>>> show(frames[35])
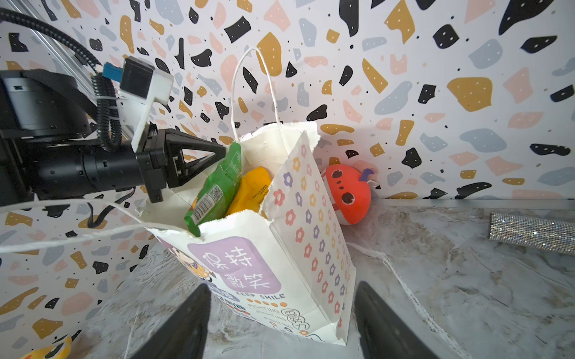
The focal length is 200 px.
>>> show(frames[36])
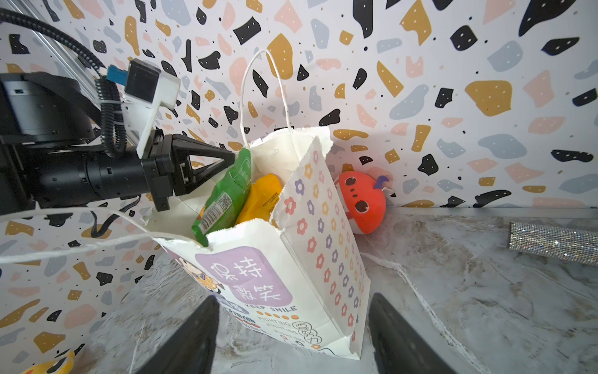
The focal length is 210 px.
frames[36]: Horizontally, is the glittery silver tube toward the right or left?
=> Right.
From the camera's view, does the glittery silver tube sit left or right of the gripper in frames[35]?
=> Right.
